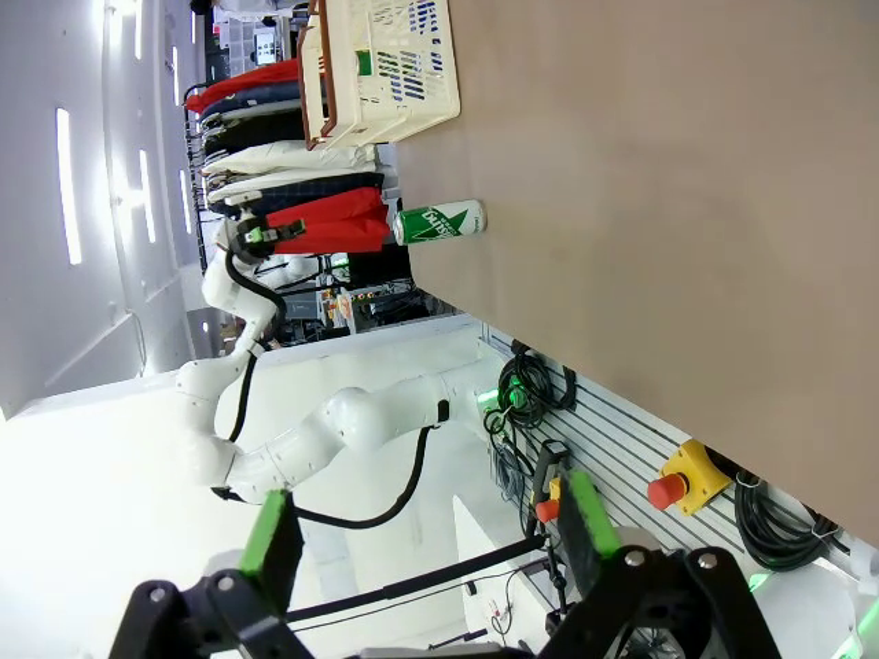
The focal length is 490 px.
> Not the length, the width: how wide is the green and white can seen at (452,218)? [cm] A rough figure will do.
My estimate is 5 centimeters.
